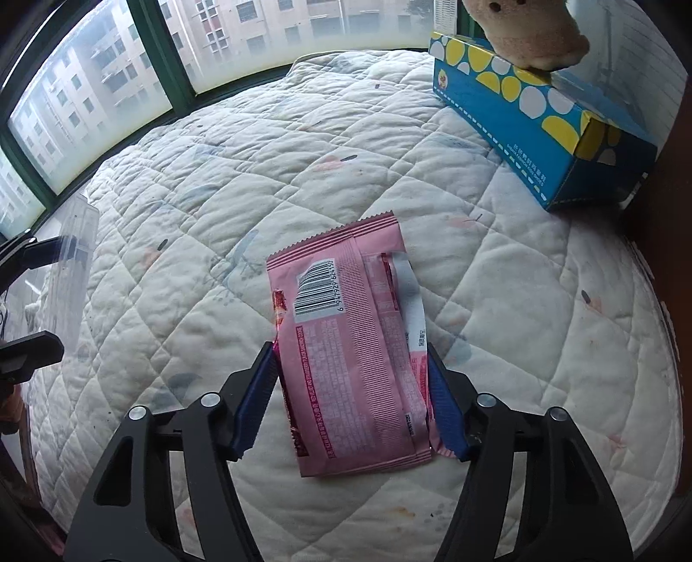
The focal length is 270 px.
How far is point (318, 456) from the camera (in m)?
0.100
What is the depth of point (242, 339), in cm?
14.4
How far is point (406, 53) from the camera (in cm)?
34.4
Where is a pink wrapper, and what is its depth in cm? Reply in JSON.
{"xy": [350, 337], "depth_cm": 11.4}
